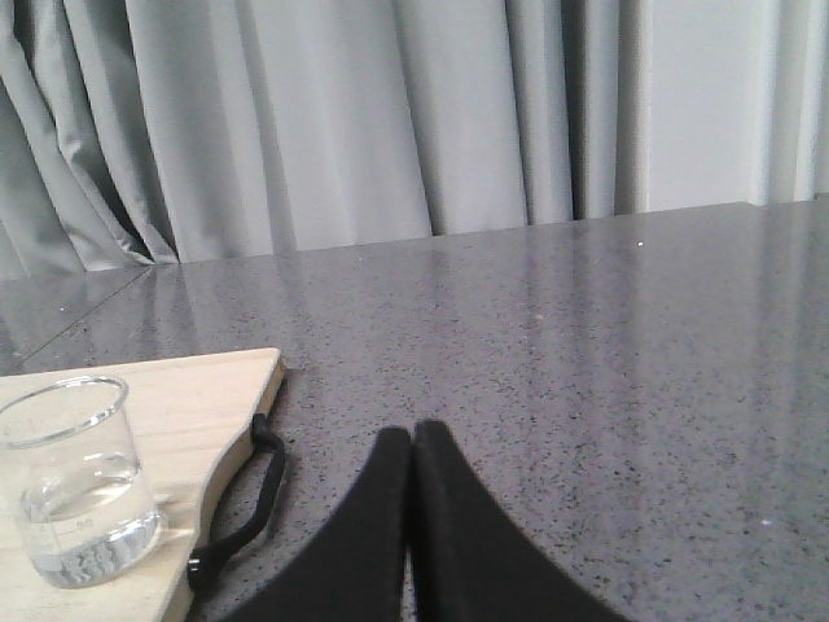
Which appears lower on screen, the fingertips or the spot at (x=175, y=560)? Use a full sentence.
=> The spot at (x=175, y=560) is lower in the 2D image.
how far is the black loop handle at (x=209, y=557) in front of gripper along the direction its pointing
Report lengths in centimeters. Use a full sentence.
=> Measured along the approach axis, the fingertips are short of the black loop handle at (x=209, y=557) by 9.3 cm.
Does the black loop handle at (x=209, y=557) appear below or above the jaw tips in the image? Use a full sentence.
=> The black loop handle at (x=209, y=557) appears below the jaw tips in the image.
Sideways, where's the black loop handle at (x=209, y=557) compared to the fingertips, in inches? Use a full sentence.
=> With respect to the gripper tips, the lateral displacement of the black loop handle at (x=209, y=557) is 3.1 in left.
